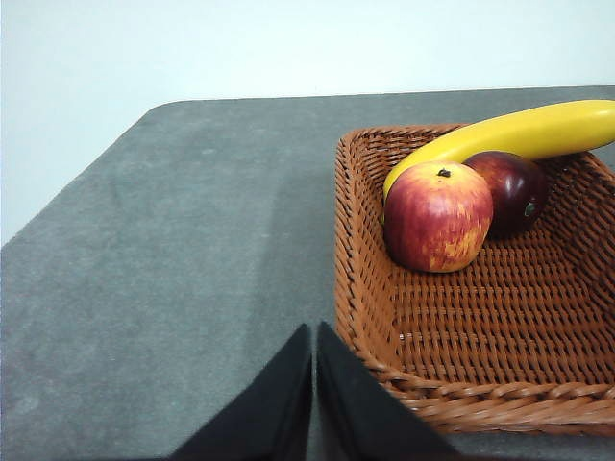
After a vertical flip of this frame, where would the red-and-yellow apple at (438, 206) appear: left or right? right
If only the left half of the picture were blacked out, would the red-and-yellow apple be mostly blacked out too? no
